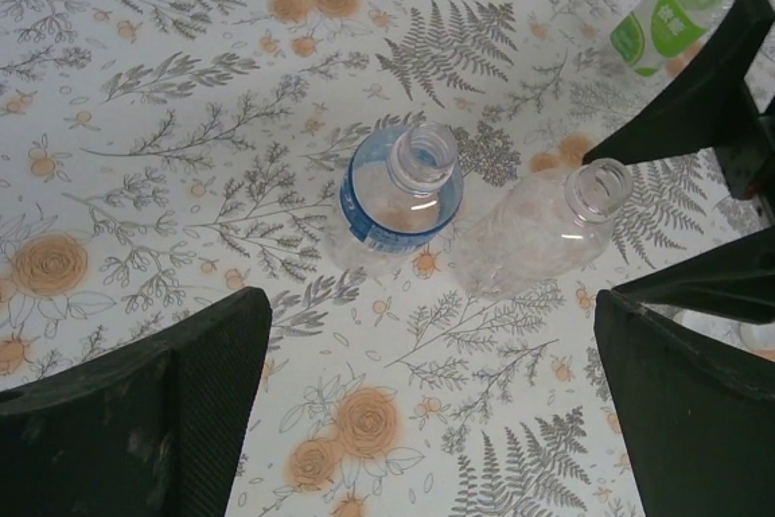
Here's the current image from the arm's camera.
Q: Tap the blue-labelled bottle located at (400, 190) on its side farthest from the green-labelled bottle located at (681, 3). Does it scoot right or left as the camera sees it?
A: right
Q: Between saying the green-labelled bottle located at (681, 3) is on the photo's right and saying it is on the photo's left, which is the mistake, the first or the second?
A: the second
